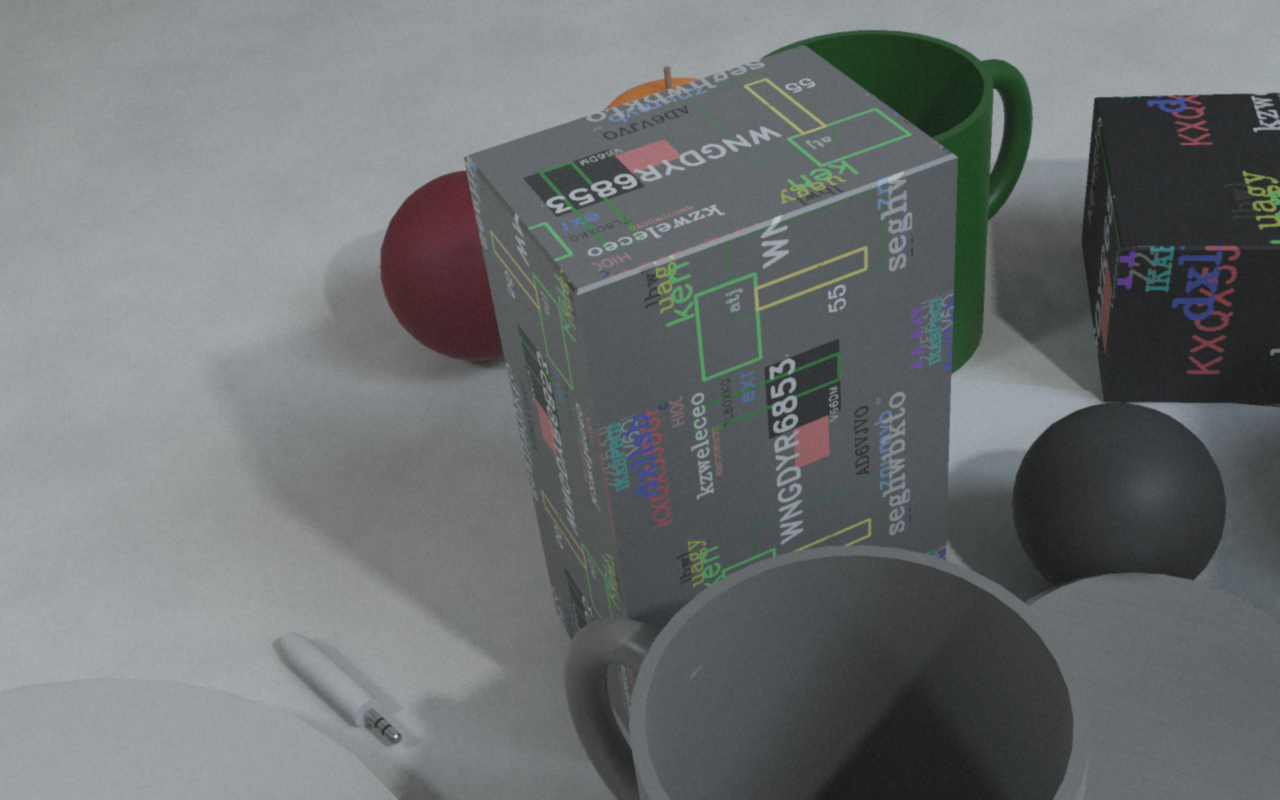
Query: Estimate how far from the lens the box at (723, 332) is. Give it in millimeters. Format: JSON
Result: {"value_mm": 334}
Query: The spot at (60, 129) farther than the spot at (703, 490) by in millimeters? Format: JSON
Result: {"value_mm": 377}
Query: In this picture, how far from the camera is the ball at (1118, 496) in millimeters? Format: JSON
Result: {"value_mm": 402}
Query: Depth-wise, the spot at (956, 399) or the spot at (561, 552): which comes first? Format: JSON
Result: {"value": "spot at (561, 552)"}
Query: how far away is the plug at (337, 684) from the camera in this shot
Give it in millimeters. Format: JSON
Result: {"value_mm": 436}
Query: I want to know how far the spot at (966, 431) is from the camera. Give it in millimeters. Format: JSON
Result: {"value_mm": 502}
